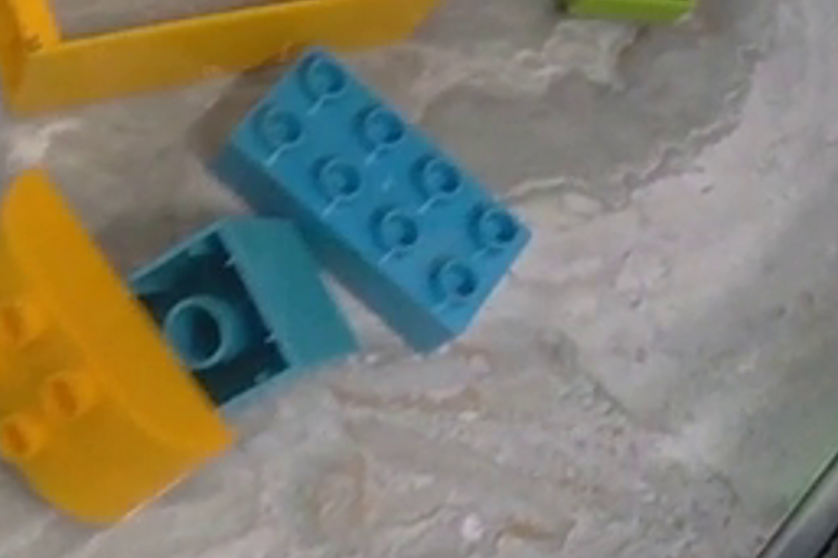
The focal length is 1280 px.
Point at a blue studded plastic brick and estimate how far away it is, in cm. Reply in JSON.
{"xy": [402, 226], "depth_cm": 26.9}
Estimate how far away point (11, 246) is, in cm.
22.5
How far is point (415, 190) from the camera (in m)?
0.272
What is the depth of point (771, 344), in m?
0.315
